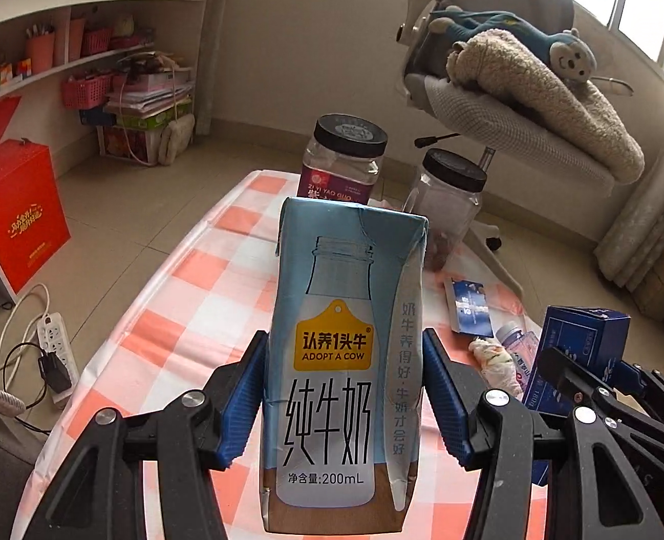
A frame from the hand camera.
* **the point at <267, 202> range from camera:** 0.499 m
* **depth margin the point at <517, 243> over the point at <583, 81>:** 0.759 m
* **the point at <185, 40> depth from viewpoint:** 0.895 m
* **the point at <442, 228> range from camera:** 0.419 m
* **measured depth of the point at <578, 114>:** 0.383 m
* **the point at <145, 144> camera range:** 0.957 m
